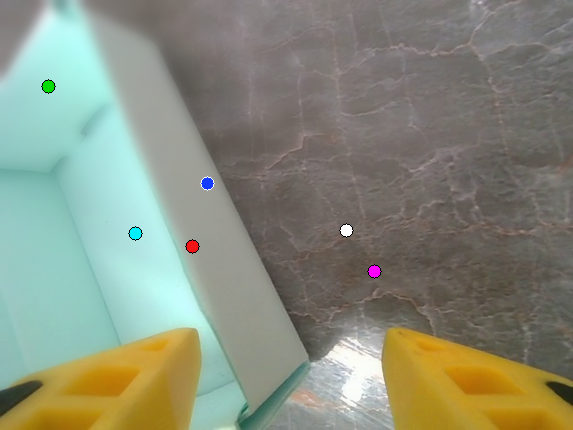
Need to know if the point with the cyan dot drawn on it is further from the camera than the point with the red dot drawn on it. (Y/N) Y
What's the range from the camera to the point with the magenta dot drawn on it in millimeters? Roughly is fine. about 116 mm
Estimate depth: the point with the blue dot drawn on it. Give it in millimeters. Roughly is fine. about 129 mm
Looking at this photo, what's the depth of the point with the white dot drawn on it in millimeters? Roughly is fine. about 120 mm
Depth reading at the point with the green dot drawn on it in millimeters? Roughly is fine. about 143 mm
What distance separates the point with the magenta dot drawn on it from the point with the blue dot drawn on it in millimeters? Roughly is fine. about 67 mm
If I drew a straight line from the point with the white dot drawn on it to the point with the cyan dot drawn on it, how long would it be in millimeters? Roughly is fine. about 105 mm
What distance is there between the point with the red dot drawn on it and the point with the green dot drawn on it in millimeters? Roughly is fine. about 102 mm
